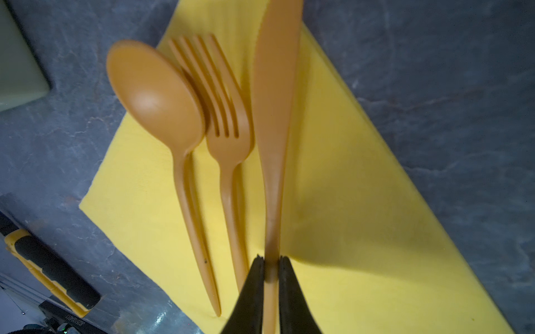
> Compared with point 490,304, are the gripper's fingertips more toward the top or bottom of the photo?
Top
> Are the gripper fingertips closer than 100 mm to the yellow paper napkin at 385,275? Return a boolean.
True
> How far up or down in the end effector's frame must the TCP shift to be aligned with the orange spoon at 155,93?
Up: 7.6 cm
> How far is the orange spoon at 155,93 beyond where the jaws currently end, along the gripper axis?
1.6 cm
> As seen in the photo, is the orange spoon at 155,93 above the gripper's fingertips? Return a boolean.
True
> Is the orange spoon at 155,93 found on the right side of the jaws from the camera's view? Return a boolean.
False
